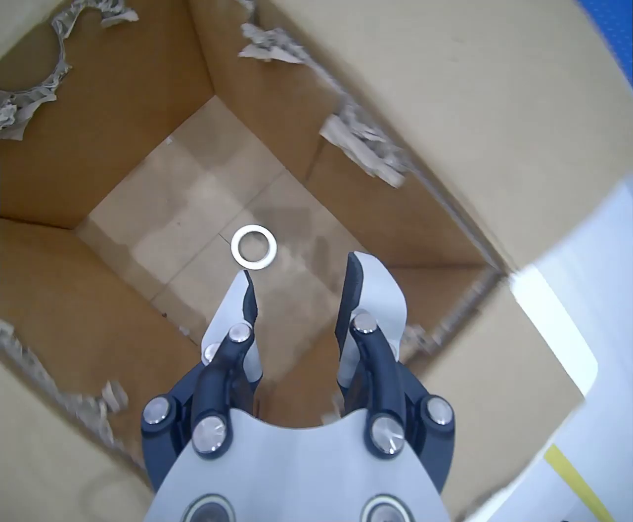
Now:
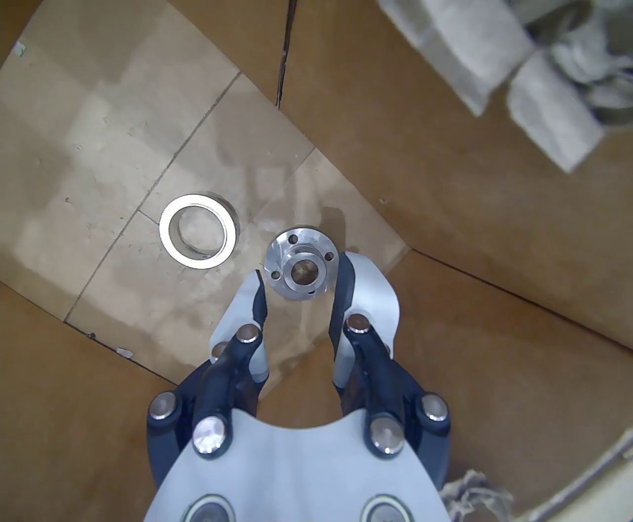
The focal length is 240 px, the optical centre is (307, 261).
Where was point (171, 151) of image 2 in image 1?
[244, 203]
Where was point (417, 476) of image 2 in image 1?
on the gripper
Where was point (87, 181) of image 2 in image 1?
[193, 214]
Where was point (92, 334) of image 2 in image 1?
[165, 313]
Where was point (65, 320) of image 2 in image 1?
[150, 301]
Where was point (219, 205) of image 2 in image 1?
[269, 232]
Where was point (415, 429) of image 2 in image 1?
on the gripper
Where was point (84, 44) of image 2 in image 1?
[208, 146]
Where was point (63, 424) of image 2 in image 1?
[151, 353]
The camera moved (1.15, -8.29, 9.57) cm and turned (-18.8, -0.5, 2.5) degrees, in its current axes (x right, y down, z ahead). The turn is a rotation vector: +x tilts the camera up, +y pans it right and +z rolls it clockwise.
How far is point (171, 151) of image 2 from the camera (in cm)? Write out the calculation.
Match in image 1: (244, 203)
Lens distortion: small
Corrected for the turn = (244, 203) rotated by (18.8, 0.5, -2.5) degrees = (232, 113)
Shift in x = 232 - 171 = 61 px
Pixels from centre = 232 - 307 = -75 px
Depth = (focal length * move right - pixels from centre * move ahead) / shift = (240 * 1.15 - (-75) * 9.57) / 61 = (276 - (-717.75)) / 61 = 993.75 / 61 = 16.3 cm
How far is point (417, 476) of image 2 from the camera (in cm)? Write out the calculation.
Match in image 1: it moves with the camera, so can't triangulate
Estimated depth ≈ 5.6 cm
